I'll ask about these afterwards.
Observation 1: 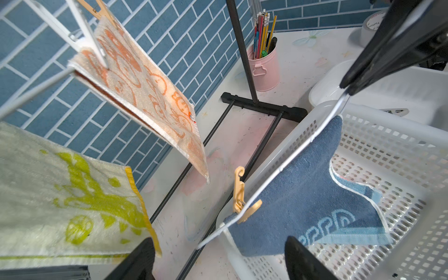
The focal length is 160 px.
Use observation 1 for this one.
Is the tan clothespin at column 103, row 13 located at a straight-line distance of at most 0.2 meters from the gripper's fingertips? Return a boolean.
False
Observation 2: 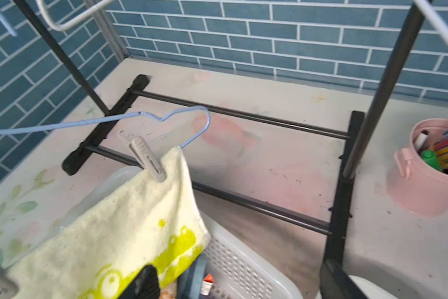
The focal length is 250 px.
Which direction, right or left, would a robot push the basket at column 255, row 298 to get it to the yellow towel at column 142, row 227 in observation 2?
left
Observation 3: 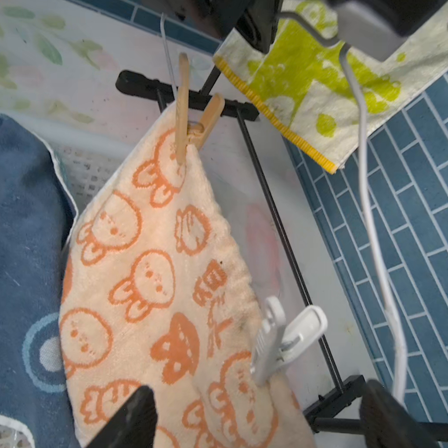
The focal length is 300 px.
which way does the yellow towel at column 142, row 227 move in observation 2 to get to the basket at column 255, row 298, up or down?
down
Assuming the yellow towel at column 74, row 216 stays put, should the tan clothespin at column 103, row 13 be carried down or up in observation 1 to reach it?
down
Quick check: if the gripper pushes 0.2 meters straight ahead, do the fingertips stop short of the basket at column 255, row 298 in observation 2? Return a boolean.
False
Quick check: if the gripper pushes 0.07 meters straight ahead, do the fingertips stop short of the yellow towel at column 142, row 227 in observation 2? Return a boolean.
True
